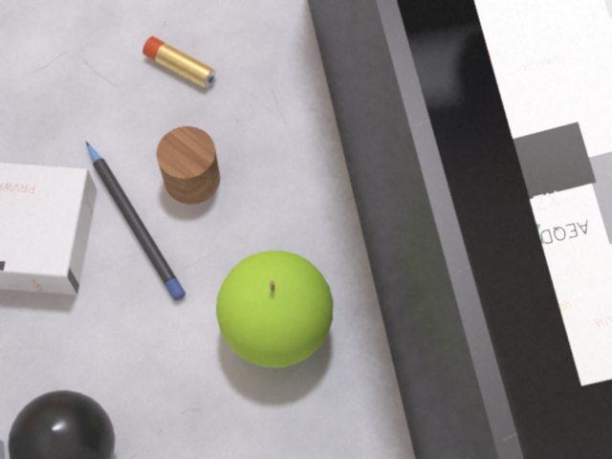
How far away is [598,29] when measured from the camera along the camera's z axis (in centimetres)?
48.7

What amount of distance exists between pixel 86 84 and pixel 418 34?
224 millimetres

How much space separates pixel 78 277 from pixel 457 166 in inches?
9.66

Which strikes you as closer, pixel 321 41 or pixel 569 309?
pixel 569 309

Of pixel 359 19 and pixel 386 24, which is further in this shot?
pixel 359 19

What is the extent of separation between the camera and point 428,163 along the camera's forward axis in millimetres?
422

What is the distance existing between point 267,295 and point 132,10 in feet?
0.85

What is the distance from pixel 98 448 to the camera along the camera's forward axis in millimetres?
554

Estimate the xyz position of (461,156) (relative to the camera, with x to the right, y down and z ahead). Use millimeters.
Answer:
(99, -47, 669)

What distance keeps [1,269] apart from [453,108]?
301mm

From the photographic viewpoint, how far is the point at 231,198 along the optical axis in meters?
0.66

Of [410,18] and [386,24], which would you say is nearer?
[386,24]

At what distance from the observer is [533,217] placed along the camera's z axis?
651 millimetres

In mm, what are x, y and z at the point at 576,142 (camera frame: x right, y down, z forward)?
(123, -40, 478)

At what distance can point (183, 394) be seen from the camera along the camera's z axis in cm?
61.0

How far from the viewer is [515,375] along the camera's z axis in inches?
24.00

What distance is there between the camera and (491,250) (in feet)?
2.11
